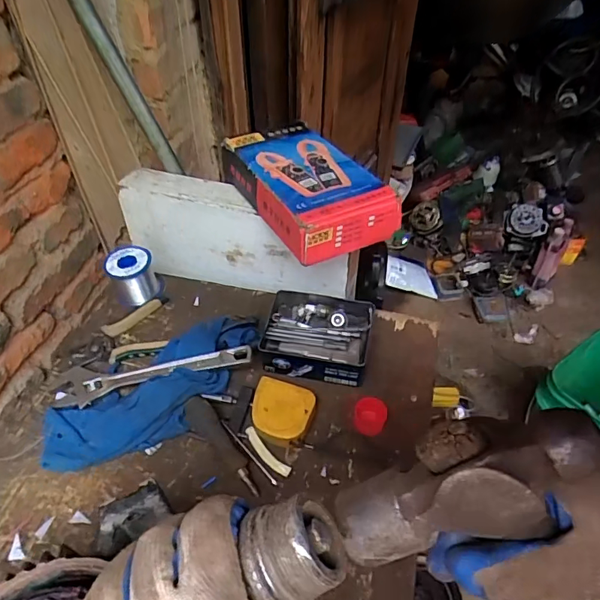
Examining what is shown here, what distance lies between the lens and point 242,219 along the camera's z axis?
620mm

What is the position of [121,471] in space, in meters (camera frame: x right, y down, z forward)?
(-0.190, 0.183, 0.499)

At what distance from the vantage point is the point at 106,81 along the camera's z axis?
1.873 ft

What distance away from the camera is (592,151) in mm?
1281

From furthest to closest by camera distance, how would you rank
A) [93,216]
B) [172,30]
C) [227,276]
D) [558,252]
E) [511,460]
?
[558,252] > [93,216] > [227,276] > [172,30] > [511,460]

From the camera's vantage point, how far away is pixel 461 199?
128.4 centimetres

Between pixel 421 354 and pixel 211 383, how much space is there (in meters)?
0.263

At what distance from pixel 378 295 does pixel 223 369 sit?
0.808m

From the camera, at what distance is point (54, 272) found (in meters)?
0.740

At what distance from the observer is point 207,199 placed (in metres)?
0.614

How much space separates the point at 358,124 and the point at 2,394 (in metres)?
0.765

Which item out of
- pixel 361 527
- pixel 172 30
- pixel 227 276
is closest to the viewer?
pixel 361 527

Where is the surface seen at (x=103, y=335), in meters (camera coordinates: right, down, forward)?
(-0.251, 0.045, 0.599)

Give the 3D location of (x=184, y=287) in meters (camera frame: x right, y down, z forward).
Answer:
(-0.164, -0.017, 0.661)

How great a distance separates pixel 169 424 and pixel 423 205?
102.0cm

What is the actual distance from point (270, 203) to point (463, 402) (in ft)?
2.944

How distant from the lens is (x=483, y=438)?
0.213 meters

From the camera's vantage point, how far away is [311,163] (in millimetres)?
579

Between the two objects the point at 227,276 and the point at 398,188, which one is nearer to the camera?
the point at 227,276

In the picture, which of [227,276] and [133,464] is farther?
[227,276]

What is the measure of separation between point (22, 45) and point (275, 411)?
1.735 ft

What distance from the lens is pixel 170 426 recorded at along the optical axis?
20.24 inches
